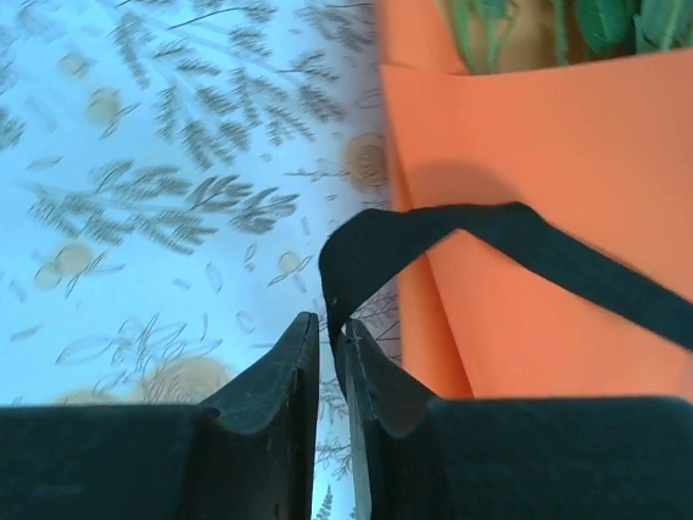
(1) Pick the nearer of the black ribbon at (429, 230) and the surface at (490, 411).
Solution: surface at (490, 411)
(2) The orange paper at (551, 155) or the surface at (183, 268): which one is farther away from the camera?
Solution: orange paper at (551, 155)
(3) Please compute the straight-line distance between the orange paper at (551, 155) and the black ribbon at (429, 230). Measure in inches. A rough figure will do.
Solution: 4
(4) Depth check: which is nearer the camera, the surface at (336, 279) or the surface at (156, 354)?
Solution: surface at (336, 279)
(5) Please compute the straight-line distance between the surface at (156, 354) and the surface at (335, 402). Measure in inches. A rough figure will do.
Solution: 3
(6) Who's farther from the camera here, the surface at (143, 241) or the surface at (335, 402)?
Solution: surface at (335, 402)
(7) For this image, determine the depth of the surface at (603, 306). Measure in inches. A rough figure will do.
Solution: 10
